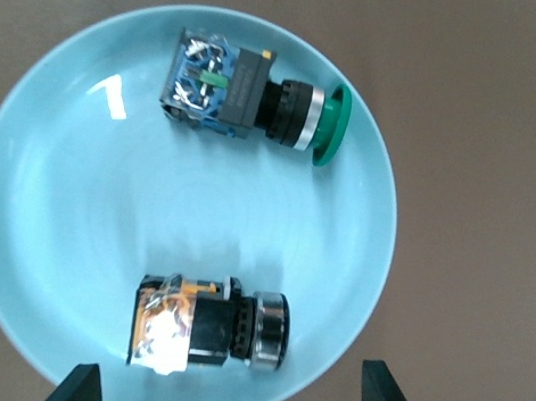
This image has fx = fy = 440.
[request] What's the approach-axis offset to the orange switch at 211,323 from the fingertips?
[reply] about 22 mm
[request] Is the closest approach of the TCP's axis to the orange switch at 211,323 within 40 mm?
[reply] yes
